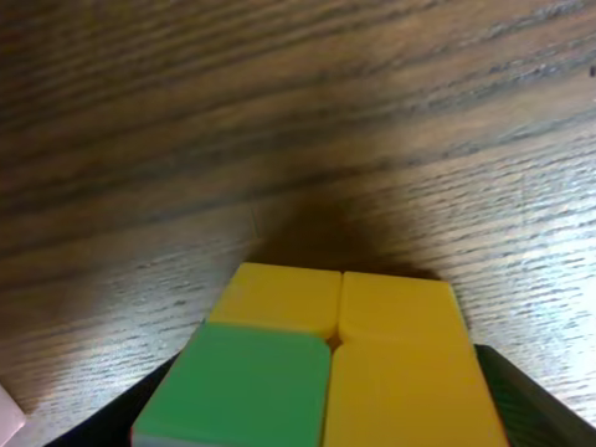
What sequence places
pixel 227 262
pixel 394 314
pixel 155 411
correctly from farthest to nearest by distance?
pixel 227 262 → pixel 394 314 → pixel 155 411

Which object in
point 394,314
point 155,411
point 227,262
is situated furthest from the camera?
point 227,262

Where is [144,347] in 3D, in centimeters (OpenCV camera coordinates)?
(-4.2, 3.4, 11.3)

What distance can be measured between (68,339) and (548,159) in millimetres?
130

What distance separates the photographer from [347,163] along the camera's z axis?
0.087 metres

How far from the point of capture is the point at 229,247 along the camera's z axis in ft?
0.323

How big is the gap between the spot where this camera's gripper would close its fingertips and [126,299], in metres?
0.055

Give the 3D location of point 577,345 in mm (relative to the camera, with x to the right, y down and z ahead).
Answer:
(69, 30, 94)

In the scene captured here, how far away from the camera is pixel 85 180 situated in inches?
3.86

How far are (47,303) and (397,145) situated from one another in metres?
0.100

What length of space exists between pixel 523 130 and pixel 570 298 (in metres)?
0.042

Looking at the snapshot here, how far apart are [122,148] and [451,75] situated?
73 millimetres

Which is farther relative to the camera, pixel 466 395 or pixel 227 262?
pixel 227 262

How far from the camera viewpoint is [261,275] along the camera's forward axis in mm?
91

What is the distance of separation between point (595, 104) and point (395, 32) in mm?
42

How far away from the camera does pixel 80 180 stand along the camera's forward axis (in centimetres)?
9.8

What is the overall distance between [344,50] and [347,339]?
5.6 centimetres

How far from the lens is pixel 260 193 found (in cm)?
9.2

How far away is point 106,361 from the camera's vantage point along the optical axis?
0.117 meters

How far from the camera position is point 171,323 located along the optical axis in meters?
0.109

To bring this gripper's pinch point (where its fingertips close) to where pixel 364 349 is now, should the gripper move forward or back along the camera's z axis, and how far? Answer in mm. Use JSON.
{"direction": "back", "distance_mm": 25}

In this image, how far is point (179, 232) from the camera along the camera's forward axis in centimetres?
9.9

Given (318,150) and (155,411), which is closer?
(155,411)

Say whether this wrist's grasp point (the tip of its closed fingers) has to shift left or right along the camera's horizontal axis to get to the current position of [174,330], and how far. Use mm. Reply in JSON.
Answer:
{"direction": "left", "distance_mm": 39}

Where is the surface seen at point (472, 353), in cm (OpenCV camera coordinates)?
(3.2, 2.4, 7.1)

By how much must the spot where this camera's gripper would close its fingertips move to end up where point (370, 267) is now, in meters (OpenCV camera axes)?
(0.011, -0.024, 0.000)

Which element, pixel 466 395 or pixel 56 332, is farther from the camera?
pixel 56 332
